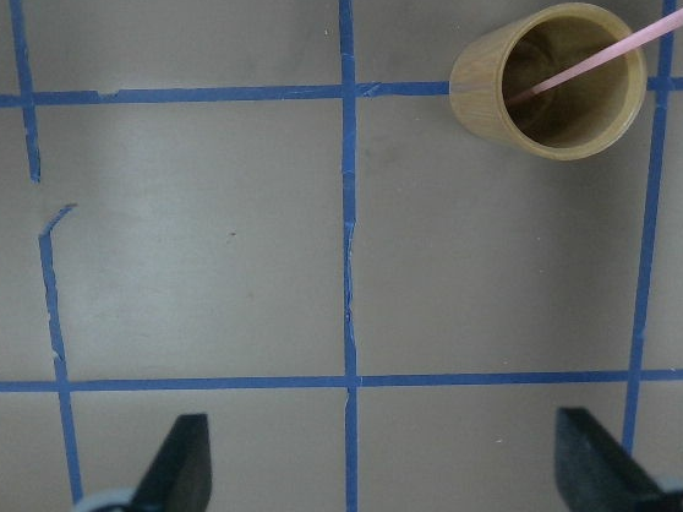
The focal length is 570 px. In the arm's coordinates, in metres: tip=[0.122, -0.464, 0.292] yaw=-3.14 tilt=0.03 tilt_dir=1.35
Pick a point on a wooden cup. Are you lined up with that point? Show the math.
Wooden cup: pixel (572, 120)
Where the gripper would land: (355, 236)
Offset right in the image ≈ 0.145 m
Offset up in the image ≈ 0.087 m
Image right, in the arm's axes = (cos(yaw), sin(yaw)) = (cos(-3.14), sin(-3.14)) = (-1.000, -0.002)
Image up, in the arm's axes = (-sin(yaw), cos(yaw)) = (0.002, -1.000)
Move = offset right · image right + offset up · image up = 0.145 · (-1.000, -0.002) + 0.087 · (0.002, -1.000) = (-0.145, -0.087) m
Target = tip + move = (0.122, -0.464) + (-0.145, -0.087) = (-0.023, -0.551) m
Distance to move = √((-0.145)² + (-0.087)²) = 0.169 m
Lined up (within 0.02 m)? 0.169 ≥ 0.02, so no
